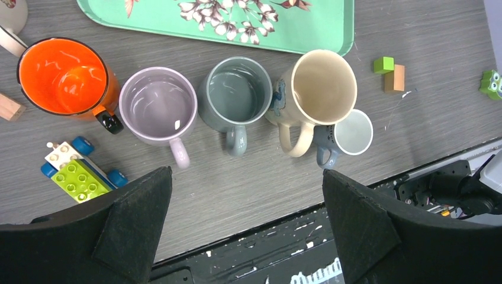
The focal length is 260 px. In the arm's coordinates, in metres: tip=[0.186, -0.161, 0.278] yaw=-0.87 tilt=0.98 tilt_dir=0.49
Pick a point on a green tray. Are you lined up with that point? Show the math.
Green tray: pixel (293, 26)
Where the gripper would land if lowered straight down: (198, 166)
Offset right in the picture ~ 0.159 m
Offset up in the picture ~ 0.247 m
Picture right, in the arm's axes = (cos(yaw), sin(yaw)) = (cos(-0.87), sin(-0.87)) = (0.645, -0.764)
Picture up, in the arm's axes = (-sin(yaw), cos(yaw)) = (0.764, 0.645)
Move = offset right * picture right + offset up * picture up = 0.159 * (0.645, -0.764) + 0.247 * (0.764, 0.645) = (0.291, 0.038) m
New position = tip + move = (0.186, -0.161) + (0.291, 0.038) = (0.477, -0.123) m
Length of the move = sqrt(0.291**2 + 0.038**2) = 0.293 m
Lined up (within 0.02 m)? 0.293 >= 0.02, so no
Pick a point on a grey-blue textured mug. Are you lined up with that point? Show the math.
Grey-blue textured mug: pixel (346, 137)
Where the gripper would land if lowered straight down: (198, 166)
Offset right in the picture ~ 0.222 m
Offset up in the picture ~ 0.047 m
Picture right, in the arm's axes = (cos(yaw), sin(yaw)) = (cos(-0.87), sin(-0.87)) = (0.645, -0.764)
Picture up, in the arm's axes = (-sin(yaw), cos(yaw)) = (0.764, 0.645)
Move = offset right * picture right + offset up * picture up = 0.222 * (0.645, -0.764) + 0.047 * (0.764, 0.645) = (0.179, -0.139) m
New position = tip + move = (0.186, -0.161) + (0.179, -0.139) = (0.365, -0.300) m
Length of the move = sqrt(0.179**2 + (-0.139)**2) = 0.227 m
Lined up (within 0.02 m)? 0.227 >= 0.02, so no
